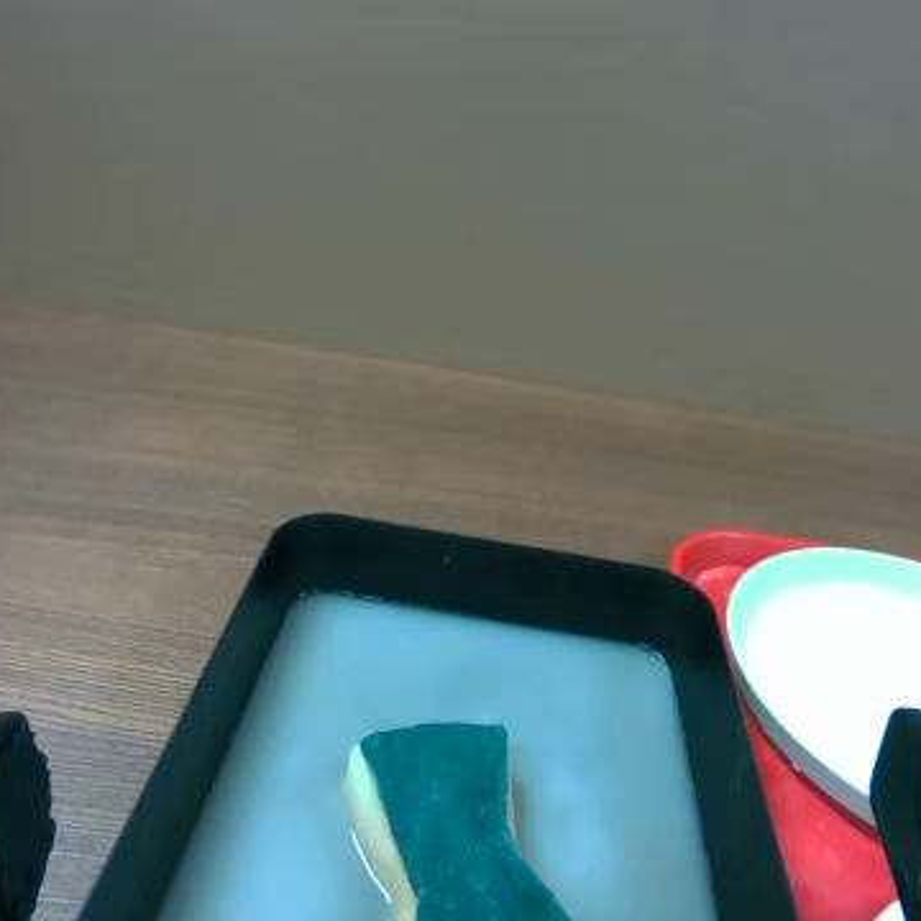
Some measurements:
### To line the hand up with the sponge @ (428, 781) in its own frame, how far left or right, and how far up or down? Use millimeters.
The sideways and vertical offset from the gripper's axis to the sponge @ (428, 781) is 10 millimeters to the left and 134 millimeters down.

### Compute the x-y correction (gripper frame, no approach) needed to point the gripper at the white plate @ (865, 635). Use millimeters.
It's 197 millimeters to the right and 180 millimeters down in the gripper's frame.

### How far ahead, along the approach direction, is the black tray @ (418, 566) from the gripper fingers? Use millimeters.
Around 238 millimeters forward.

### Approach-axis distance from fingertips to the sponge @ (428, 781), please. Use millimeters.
That'd be 120 millimeters.

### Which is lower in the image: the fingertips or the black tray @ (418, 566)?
The fingertips are lower in the image.

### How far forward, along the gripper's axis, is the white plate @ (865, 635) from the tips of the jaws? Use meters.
0.25 meters ahead.

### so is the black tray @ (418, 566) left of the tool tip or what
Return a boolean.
true

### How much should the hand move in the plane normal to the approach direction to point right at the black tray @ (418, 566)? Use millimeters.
The alignment correction needed for the black tray @ (418, 566) in the tool frame is 19 millimeters to the left and 130 millimeters down.

